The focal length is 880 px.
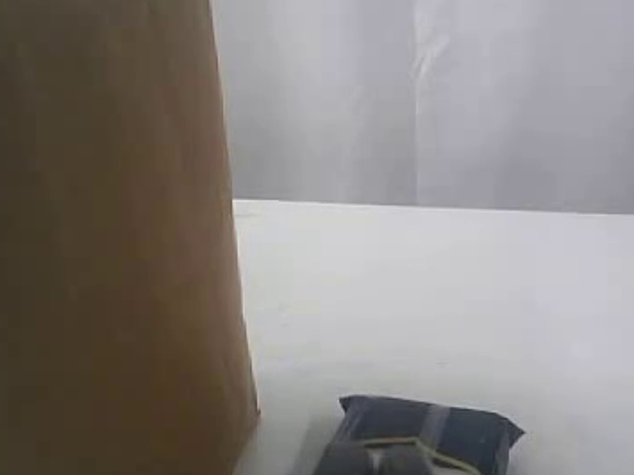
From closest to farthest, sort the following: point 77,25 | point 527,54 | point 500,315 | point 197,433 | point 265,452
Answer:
point 77,25
point 197,433
point 265,452
point 500,315
point 527,54

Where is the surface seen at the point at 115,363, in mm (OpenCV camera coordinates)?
(-75, 47, 332)

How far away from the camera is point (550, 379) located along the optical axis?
1.636ft

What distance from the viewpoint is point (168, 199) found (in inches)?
13.08

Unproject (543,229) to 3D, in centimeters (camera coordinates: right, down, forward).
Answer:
(18.1, -0.7, 69.3)

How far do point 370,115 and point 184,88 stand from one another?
0.48 m

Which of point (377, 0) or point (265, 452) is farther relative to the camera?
point (377, 0)

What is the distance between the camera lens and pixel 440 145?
798mm

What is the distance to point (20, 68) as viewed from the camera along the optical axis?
0.27 m

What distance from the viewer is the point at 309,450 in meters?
0.45

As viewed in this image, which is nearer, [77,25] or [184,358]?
[77,25]

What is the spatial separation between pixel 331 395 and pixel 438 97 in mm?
372

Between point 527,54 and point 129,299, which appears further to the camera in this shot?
point 527,54

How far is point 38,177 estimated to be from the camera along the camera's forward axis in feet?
0.93

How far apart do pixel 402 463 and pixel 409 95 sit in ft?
2.29

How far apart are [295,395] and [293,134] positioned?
37.8 cm

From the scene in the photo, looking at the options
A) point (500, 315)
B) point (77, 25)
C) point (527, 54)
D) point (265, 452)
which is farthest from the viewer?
point (527, 54)

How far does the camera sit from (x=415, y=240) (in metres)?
0.68

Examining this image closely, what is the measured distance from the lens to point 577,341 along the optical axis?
0.54 meters

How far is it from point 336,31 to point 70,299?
0.52 m

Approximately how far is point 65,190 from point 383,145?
0.54m

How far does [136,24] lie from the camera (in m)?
0.30

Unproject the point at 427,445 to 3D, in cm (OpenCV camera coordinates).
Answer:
(5.1, 9.6, 39.9)
